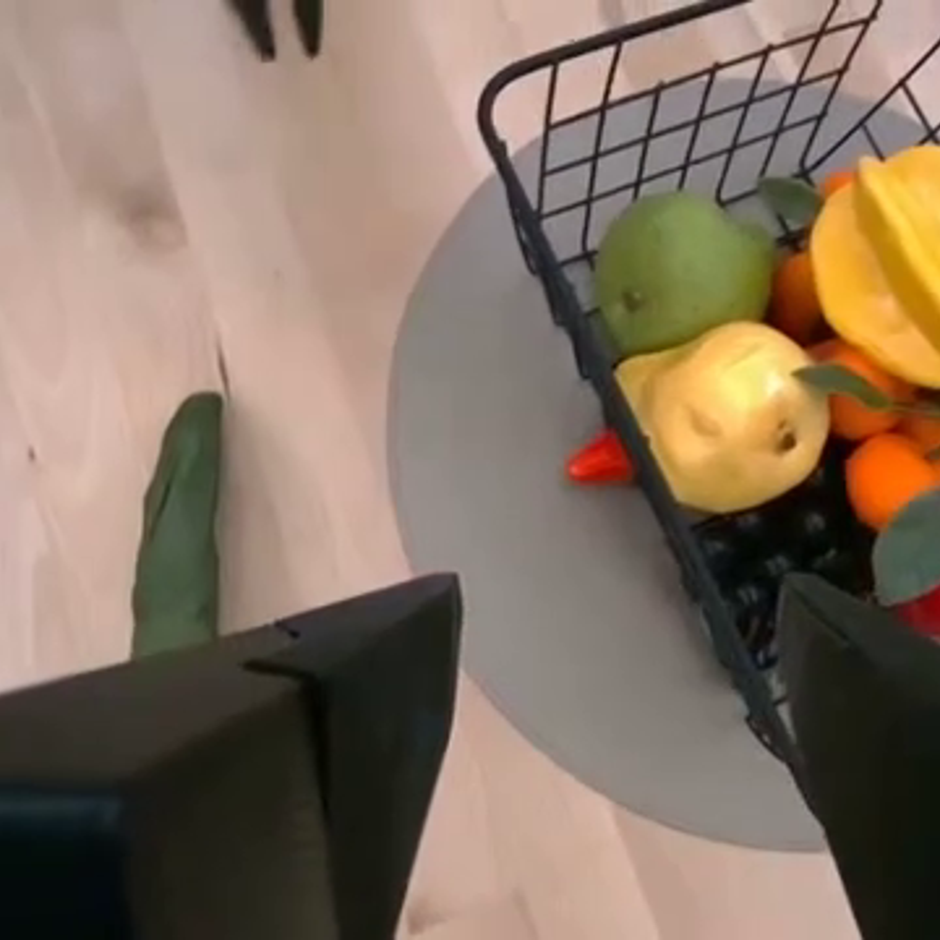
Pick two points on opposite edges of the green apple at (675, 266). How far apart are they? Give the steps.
Physical size ≈ 7.6 cm
Edge pixels: (594, 291), (769, 238)
Size in pixels = sqrt((769 - 594)^2 + (291 - 238)^2) = 183 px
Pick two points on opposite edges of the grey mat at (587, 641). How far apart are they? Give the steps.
Physical size ≈ 27.3 cm
Edge pixels: (413, 289), (682, 832)
Size in pixels = sqrt((682 - 413)^2 + (832 - 289)^2) = 606 px
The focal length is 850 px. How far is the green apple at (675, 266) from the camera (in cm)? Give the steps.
Distance from the camera = focal length * physical size / size in pixels = 850 * 7.6 / 183 = 35.3 cm
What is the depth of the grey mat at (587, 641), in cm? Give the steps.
Distance from the camera = focal length * physical size / size in pixels = 850 * 27.3 / 606 = 38.3 cm
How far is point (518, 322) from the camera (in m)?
0.41
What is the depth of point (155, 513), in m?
0.34
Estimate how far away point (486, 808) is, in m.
0.36
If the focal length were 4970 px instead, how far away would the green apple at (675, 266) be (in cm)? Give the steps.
Distance from the camera = focal length * physical size / size in pixels = 4970 * 7.6 / 183 = 206.4 cm
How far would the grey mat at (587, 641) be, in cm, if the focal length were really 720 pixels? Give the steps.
Distance from the camera = focal length * physical size / size in pixels = 720 * 27.3 / 606 = 32.4 cm
